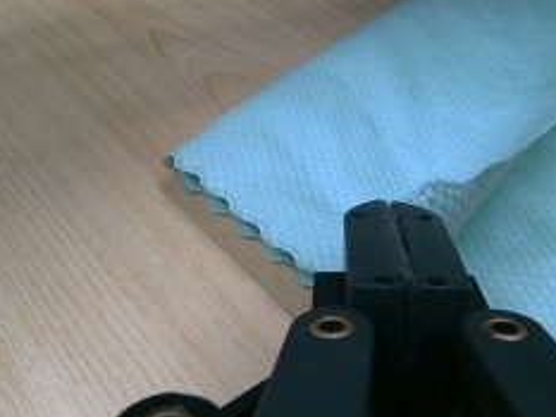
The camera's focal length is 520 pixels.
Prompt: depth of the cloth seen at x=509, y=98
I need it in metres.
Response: 0.180 m

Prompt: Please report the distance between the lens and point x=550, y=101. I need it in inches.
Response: 6.9 in

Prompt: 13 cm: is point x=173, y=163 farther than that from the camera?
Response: yes

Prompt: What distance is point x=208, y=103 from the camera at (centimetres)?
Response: 20.3 cm

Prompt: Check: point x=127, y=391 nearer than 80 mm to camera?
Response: no

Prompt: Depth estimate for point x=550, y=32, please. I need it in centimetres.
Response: 20.1 cm

